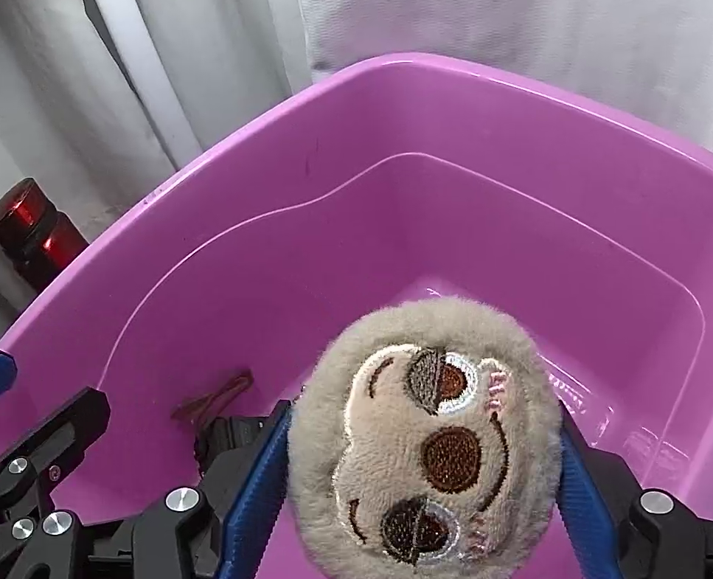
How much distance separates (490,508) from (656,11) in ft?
0.740

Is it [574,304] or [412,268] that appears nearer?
[574,304]

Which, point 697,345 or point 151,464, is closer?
point 697,345

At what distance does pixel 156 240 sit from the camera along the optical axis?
21.7 cm

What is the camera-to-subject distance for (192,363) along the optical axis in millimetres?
264

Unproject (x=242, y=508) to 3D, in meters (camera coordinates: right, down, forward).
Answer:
(-0.023, 0.041, 0.078)

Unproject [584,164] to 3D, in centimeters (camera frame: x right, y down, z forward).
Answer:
(10.7, -6.1, 19.2)

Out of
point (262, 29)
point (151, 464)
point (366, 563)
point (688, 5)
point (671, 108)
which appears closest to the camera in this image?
point (366, 563)

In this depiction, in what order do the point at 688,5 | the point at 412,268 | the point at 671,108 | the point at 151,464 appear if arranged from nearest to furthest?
1. the point at 688,5
2. the point at 671,108
3. the point at 151,464
4. the point at 412,268

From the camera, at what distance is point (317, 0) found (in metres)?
0.219

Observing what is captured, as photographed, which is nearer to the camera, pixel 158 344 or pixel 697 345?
pixel 697 345

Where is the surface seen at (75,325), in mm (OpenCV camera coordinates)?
(-147, 17, 203)

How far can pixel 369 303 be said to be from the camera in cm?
34.4

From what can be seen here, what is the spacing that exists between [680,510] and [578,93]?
0.747 feet

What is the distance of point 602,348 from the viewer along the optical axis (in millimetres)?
249

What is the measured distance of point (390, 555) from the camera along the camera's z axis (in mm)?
87

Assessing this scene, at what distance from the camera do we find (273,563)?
260mm

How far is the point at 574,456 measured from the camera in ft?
0.281

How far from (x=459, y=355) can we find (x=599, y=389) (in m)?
0.224

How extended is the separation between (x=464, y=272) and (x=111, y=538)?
0.945 ft

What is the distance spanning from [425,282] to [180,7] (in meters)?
0.322

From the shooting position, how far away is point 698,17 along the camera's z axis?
13.8 cm

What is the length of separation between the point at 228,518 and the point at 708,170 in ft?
0.653
